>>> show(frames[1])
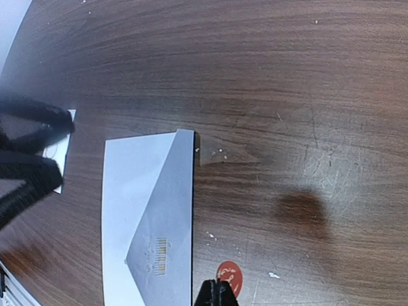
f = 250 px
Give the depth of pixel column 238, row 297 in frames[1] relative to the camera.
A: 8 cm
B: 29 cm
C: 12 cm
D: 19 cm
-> D: 19 cm
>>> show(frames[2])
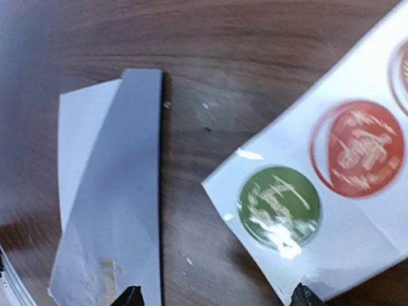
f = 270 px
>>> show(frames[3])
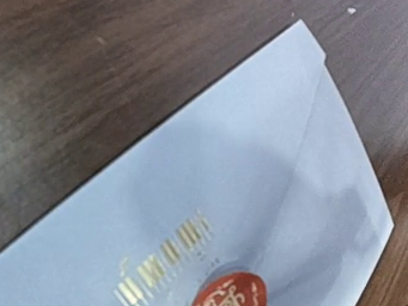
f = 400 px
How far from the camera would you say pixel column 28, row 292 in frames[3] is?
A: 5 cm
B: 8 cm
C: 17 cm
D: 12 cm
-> B: 8 cm
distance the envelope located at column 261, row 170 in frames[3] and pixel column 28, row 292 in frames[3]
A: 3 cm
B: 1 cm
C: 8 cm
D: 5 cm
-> C: 8 cm
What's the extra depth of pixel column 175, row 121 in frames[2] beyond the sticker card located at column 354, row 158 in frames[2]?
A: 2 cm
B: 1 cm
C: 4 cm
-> C: 4 cm
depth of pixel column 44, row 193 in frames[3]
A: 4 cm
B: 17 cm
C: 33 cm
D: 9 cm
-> D: 9 cm
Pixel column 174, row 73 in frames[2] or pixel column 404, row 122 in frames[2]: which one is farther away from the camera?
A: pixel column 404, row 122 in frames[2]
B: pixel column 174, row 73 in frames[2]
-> B: pixel column 174, row 73 in frames[2]
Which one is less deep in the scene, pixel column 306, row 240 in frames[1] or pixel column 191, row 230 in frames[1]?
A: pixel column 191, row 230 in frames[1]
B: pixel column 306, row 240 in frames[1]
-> B: pixel column 306, row 240 in frames[1]
